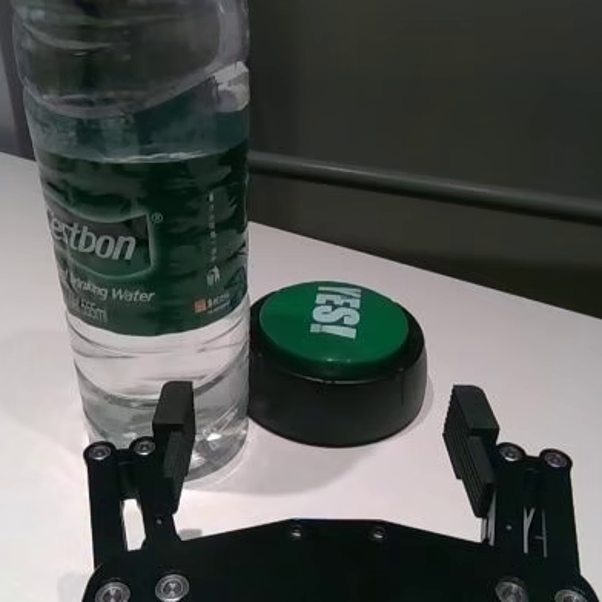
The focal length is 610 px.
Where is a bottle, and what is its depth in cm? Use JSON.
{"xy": [129, 36], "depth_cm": 14.4}
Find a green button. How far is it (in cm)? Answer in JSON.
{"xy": [337, 330], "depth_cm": 25.5}
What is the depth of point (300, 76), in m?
0.825
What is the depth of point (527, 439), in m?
0.256
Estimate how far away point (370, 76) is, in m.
0.789
